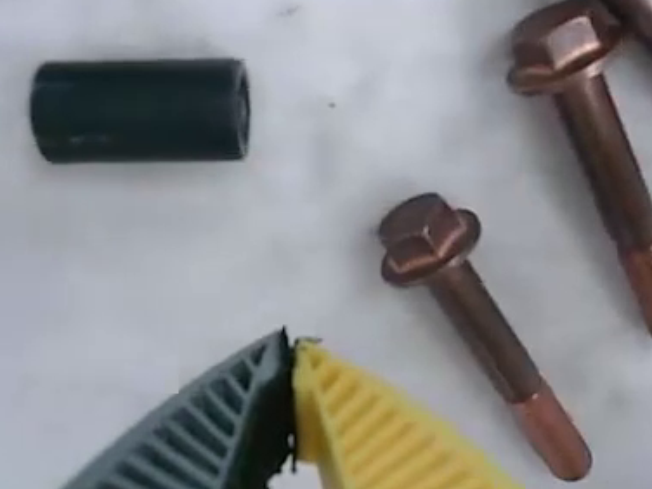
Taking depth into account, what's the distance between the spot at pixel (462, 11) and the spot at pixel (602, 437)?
~9.8 cm
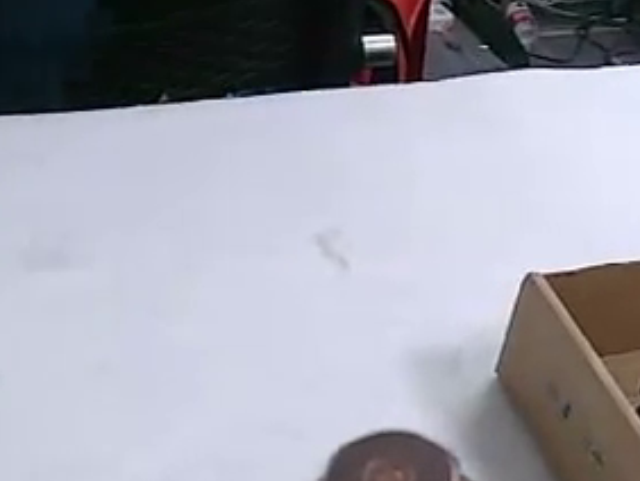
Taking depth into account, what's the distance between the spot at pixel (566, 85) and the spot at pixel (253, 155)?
~19.3 cm
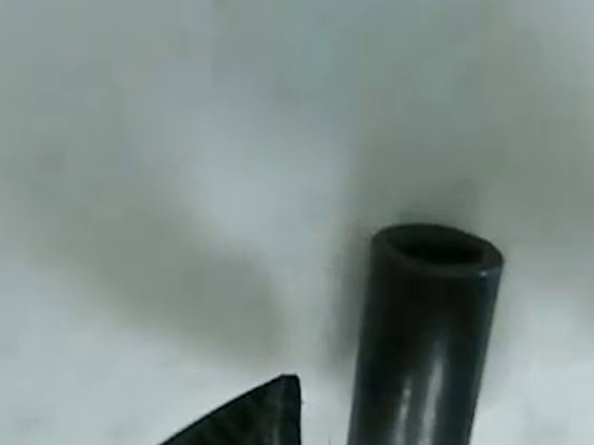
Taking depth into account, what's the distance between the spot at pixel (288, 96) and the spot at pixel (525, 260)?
~4.4 cm
